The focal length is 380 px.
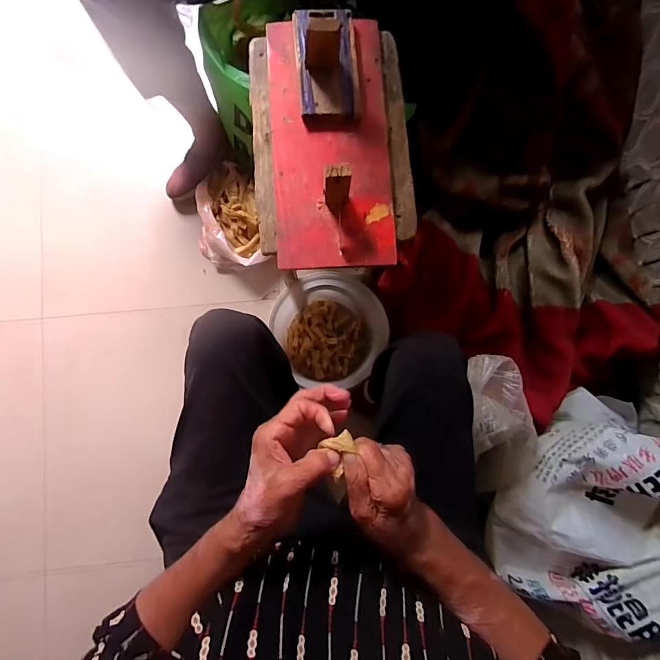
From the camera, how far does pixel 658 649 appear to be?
59.5cm

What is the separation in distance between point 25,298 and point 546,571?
128.5 cm

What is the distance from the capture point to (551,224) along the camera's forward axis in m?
0.86

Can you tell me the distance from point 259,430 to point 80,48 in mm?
1379

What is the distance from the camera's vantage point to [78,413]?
3.102 feet

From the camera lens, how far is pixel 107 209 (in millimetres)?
984

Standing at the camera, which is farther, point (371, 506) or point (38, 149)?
point (38, 149)

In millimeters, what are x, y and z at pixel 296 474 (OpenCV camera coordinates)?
(-26, 114, 303)

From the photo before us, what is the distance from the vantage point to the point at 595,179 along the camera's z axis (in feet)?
2.75

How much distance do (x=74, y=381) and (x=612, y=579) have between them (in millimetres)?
1168

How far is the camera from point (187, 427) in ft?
1.59

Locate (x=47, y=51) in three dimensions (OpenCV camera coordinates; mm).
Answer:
(-817, -805, 1105)

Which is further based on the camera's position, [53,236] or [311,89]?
[53,236]

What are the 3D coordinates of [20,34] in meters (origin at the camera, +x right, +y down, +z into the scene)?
(-0.887, -0.848, 1.097)

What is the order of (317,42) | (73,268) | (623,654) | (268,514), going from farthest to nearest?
(73,268)
(623,654)
(317,42)
(268,514)

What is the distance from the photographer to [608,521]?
0.64 m

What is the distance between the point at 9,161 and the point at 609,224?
148.8 cm

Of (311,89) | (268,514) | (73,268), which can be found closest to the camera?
(268,514)

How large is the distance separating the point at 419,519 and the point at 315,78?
0.57 m

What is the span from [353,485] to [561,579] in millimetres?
599

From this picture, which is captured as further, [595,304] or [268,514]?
[595,304]

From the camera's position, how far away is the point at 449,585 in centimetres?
34.1

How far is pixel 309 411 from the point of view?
0.34 m
